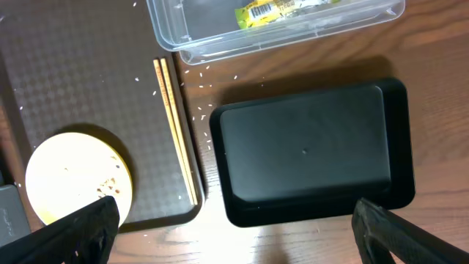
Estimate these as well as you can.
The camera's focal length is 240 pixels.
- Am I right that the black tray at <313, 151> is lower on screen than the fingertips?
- no
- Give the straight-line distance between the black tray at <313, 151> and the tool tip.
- 30.1 centimetres
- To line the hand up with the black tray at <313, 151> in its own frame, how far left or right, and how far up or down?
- 12.4 centimetres to the right and 11.1 centimetres down
